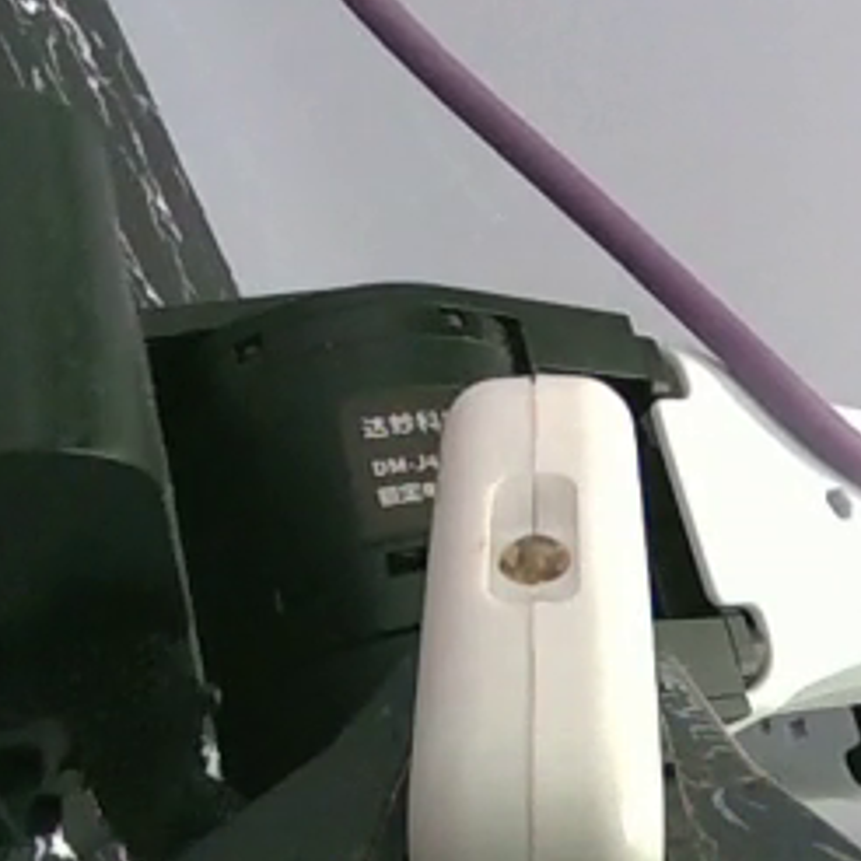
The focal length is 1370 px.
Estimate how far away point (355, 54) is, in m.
0.826
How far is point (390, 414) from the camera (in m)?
0.177
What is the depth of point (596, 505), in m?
0.105
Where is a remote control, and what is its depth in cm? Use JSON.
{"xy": [537, 764], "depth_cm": 8.7}
